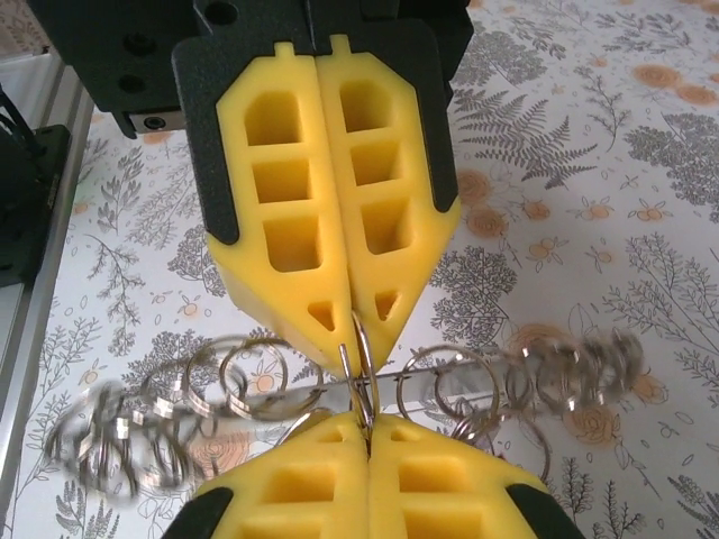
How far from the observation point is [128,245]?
0.343m

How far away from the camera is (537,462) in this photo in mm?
224

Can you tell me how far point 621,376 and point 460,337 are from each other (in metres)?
0.090

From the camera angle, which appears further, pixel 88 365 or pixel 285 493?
pixel 88 365

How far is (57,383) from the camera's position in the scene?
276mm

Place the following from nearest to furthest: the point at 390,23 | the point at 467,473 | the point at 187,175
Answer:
the point at 467,473
the point at 390,23
the point at 187,175

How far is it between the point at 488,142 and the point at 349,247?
1.076 ft

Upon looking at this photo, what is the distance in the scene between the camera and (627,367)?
24.5 centimetres

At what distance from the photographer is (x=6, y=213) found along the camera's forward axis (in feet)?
1.171

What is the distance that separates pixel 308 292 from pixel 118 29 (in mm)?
70

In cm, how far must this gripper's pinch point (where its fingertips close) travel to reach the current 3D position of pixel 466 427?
16.5

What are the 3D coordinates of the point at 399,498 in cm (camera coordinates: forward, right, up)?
(6.0, 0.5, -3.2)

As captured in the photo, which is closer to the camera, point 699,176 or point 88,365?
point 88,365

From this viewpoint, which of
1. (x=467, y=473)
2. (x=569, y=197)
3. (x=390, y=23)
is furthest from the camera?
(x=569, y=197)

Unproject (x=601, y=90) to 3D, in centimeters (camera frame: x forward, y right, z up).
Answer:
(40.6, 22.3, 16.7)

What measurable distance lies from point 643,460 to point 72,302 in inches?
14.62

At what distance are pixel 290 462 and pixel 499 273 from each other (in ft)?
0.814

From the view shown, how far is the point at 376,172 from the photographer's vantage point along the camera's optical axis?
0.095 meters

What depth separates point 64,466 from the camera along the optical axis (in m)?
0.241

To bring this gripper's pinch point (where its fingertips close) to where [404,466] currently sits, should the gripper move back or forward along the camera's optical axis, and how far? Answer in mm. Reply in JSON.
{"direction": "back", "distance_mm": 24}

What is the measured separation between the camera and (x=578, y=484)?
0.707ft

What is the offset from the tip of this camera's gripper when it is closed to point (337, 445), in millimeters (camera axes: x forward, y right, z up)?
(-17, -6, 5)

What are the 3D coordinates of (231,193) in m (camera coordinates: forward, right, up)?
(0.082, -0.024, 0.014)

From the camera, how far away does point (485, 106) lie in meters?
0.408

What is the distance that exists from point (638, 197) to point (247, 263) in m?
0.336

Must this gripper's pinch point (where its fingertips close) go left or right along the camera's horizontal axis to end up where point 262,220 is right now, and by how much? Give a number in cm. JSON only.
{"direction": "left", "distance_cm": 2.0}

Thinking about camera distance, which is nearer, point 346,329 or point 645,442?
point 346,329
